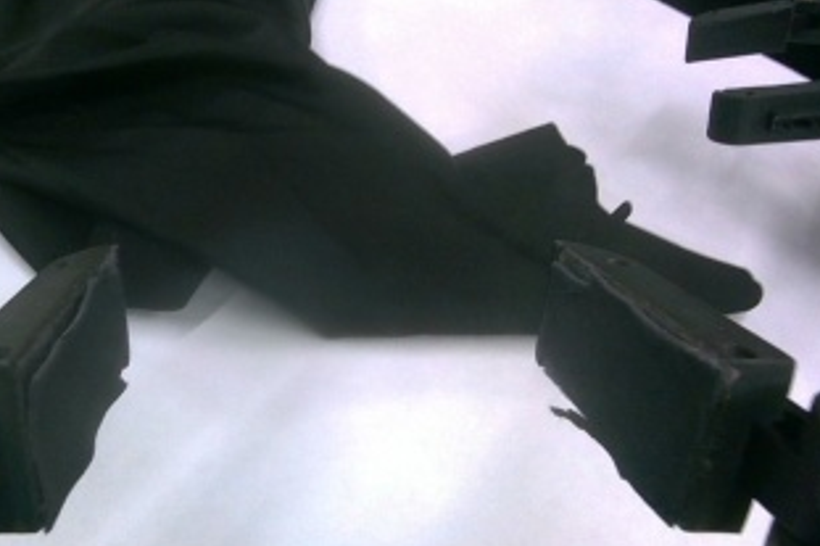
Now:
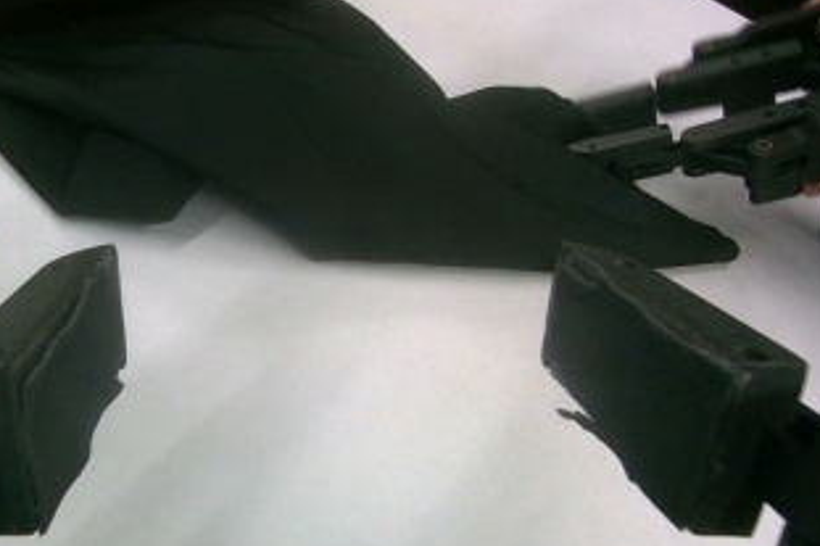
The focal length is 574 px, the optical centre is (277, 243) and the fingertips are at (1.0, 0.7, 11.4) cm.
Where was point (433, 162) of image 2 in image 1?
[442, 232]
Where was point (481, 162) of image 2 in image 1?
[490, 229]
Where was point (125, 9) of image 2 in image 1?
[127, 89]
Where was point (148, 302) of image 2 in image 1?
[159, 378]
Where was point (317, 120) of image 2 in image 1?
[323, 196]
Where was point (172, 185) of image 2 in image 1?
[180, 275]
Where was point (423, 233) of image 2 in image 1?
[433, 302]
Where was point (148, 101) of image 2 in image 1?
[153, 185]
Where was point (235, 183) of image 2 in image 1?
[239, 265]
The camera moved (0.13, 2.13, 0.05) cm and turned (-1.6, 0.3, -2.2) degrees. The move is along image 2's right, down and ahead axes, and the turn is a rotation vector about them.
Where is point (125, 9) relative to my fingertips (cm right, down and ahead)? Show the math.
Same point in image 1: (127, 89)
Lens distortion: small
Corrected for the turn = (127, 89) rotated by (1.6, -0.3, 2.2) degrees = (129, 66)
Parallax in y = 66 - 9 = 57 px
Pixels from centre = 66 - 243 = -177 px
Depth = (focal length * move down - pixels from centre * move ahead) / parallax = (574 * 2.13 - (-177) * 0.05) / 57 = (1222.62 - (-8.85)) / 57 = 1231.47 / 57 = 21.6 cm
Right of the camera = (x - centre x) * depth / focal length = (125 - 277) * 21.6 / 574 = -5.7 cm
Down from the camera = (y - centre y) * depth / focal length = (9 - 243) * 21.6 / 574 = -8.8 cm
Offset = (right, down, depth) - fingertips = (-5.7, -8.8, 21.6) - (1.0, 0.7, 11.4) = (-6.7, -9.5, 10.2) cm
Would the fingertips close on that exact spot? no
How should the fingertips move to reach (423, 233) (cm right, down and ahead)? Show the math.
Same point in image 1: (433, 302)
Lens distortion: small
Corrected for the turn = (433, 302) rotated by (1.6, -0.3, 2.2) degrees = (427, 292)
Parallax in y = 292 - 233 = 59 px
Pixels from centre = 292 - 243 = 49 px
Depth = (focal length * move down - pixels from centre * move ahead) / parallax = (574 * 2.13 - 49 * 0.05) / 59 = (1222.62 - 2.45) / 59 = 1220.17 / 59 = 20.7 cm
Right of the camera = (x - centre x) * depth / focal length = (423 - 277) * 20.7 / 574 = 5.3 cm
Down from the camera = (y - centre y) * depth / focal length = (233 - 243) * 20.7 / 574 = -0.4 cm
Offset = (right, down, depth) - fingertips = (5.3, -0.4, 20.7) - (1.0, 0.7, 11.4) = (4.3, -1.1, 9.3) cm
Would the fingertips close on that exact spot? no
